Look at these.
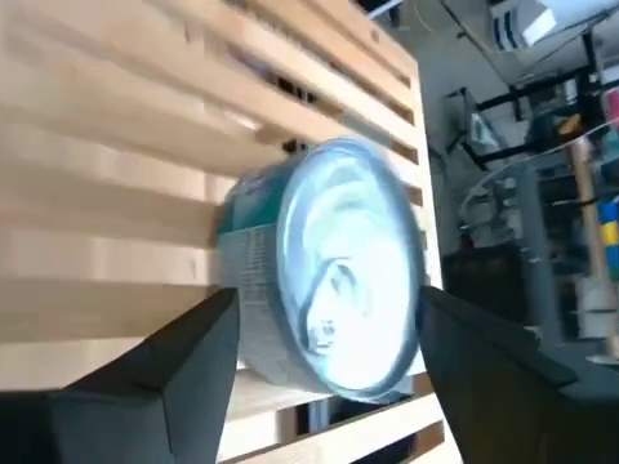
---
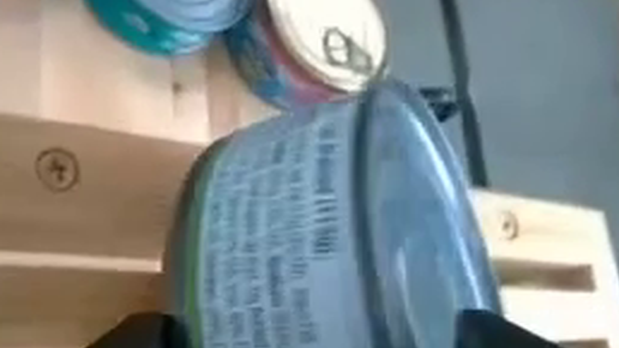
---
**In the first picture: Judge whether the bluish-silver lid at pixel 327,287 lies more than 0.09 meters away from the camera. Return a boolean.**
true

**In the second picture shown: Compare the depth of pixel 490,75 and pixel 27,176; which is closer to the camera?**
pixel 27,176

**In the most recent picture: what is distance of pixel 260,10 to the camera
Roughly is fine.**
0.4 meters

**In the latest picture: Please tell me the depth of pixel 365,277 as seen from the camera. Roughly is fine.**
0.1 meters

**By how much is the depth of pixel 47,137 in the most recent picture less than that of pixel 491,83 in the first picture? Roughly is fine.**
2.9 meters

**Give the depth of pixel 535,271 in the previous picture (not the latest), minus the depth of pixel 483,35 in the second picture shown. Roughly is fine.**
-0.4 meters

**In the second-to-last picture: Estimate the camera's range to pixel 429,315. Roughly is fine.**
0.1 meters

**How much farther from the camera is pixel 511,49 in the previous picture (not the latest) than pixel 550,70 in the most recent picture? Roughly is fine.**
0.5 meters

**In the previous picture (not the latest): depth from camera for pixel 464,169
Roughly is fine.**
2.4 meters

